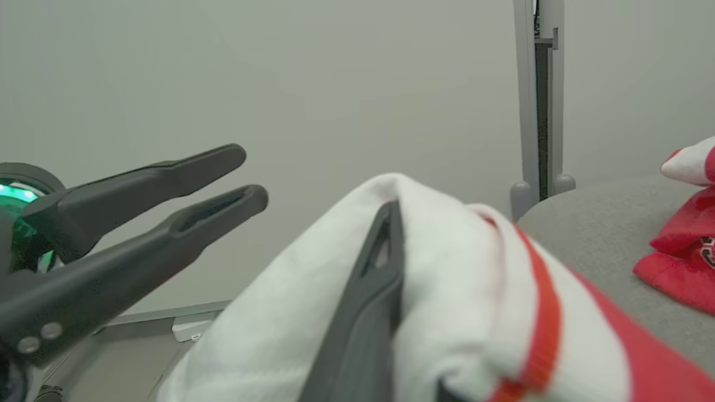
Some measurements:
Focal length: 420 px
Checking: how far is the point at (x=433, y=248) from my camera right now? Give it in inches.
3 in
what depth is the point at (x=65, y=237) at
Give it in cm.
16 cm
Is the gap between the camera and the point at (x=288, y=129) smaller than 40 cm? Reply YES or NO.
NO
